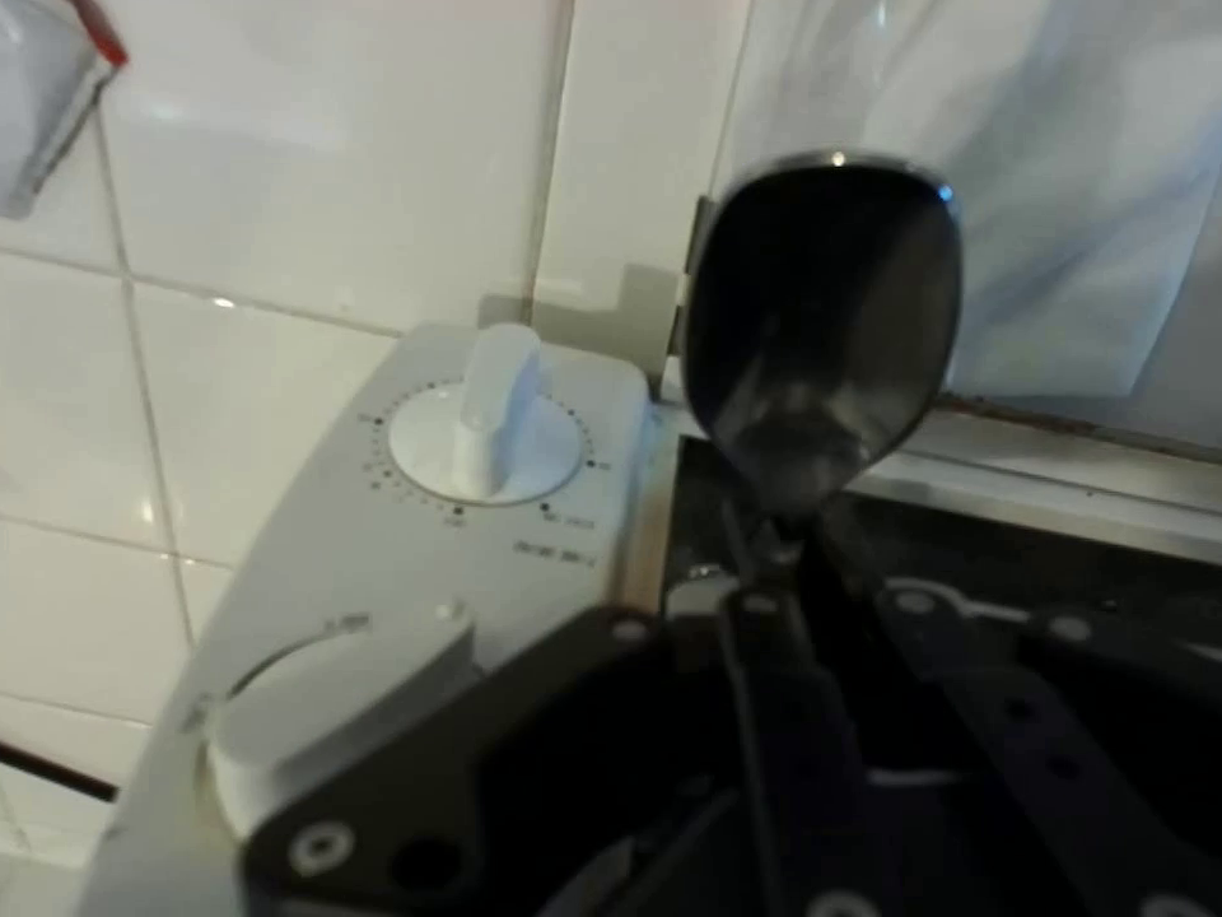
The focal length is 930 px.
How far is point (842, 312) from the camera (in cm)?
15.5
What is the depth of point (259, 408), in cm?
28.2
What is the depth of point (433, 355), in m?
0.21
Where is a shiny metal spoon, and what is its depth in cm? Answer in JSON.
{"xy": [824, 303], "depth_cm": 15.4}
